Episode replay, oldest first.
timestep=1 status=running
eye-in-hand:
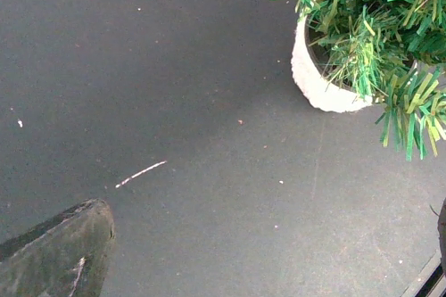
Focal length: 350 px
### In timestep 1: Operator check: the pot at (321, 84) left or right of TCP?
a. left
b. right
b. right

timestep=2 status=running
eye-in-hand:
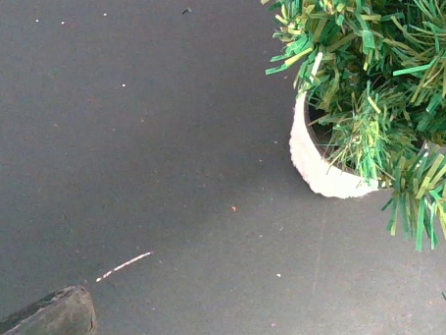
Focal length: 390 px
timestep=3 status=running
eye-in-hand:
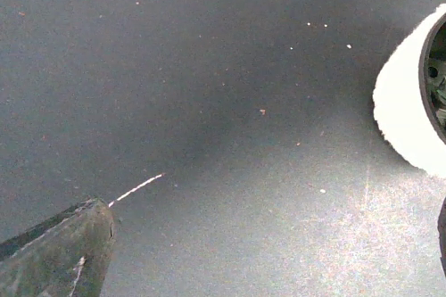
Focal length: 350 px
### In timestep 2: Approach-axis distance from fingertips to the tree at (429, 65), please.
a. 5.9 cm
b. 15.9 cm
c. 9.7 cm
a. 5.9 cm

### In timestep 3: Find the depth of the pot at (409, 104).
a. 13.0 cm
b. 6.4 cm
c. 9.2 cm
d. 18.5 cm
d. 18.5 cm

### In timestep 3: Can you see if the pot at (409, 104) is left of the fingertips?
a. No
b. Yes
a. No

